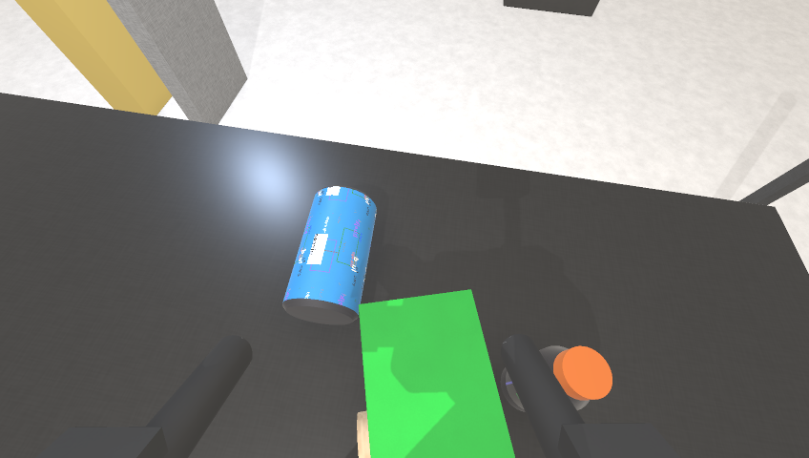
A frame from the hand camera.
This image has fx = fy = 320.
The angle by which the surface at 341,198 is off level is 4°.
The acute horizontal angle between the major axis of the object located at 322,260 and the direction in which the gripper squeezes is 84°.
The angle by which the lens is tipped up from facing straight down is 30°.
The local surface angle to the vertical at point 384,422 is 90°.
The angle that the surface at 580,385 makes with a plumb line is 90°.
